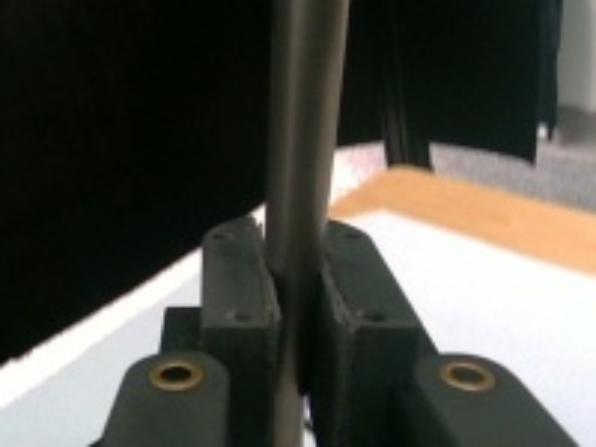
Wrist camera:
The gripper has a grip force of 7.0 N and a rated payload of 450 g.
The spot at pixel column 403, row 204 or the spot at pixel column 120, row 287, which one's closer?
The spot at pixel column 403, row 204
farther from camera: the spot at pixel column 442, row 296 or the spot at pixel column 561, row 135?
The spot at pixel column 561, row 135
What's the range from the camera to the metal handle at column 302, row 102? A rough figure will do.
8 cm
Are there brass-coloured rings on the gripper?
Yes, there are two brass-coloured rings on the gripper.
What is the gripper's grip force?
The gripper's grip force is 7.0 N.
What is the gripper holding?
The gripper is holding a smooth grey metallic-looking rod.
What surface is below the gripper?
A white surface with a wood-coloured edge
